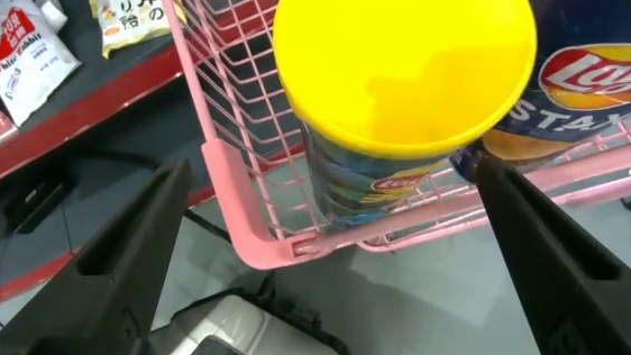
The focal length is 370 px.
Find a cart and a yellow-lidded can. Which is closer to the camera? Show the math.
Cart: at (220, 8), depth ≈ 45.7 cm
Yellow-lidded can: at (405, 52), depth ≈ 9.6 cm
Depths: 9.6 < 45.7
Answer: yellow-lidded can
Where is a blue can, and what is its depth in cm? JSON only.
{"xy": [597, 78], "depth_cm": 12.8}
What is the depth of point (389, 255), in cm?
78.4
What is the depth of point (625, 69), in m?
0.121
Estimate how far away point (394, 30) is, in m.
0.097
